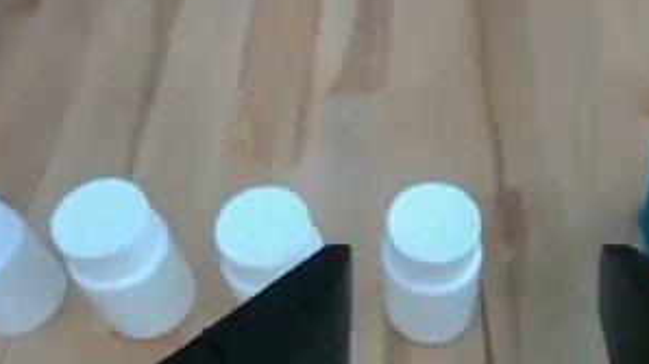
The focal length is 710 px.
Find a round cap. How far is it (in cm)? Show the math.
Location: (107, 223)
Opposite edges: (80, 186), (132, 272)
Size in the image = sqrt((132 - 80)^2 + (272 - 186)^2) = 100 px
Physical size ≈ 4.0 cm
Distance = focal length * physical size / size in the image = 710 * 4.0 / 100 = 28.4 cm
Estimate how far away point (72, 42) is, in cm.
42.6
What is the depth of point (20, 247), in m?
0.289
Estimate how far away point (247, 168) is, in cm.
37.2
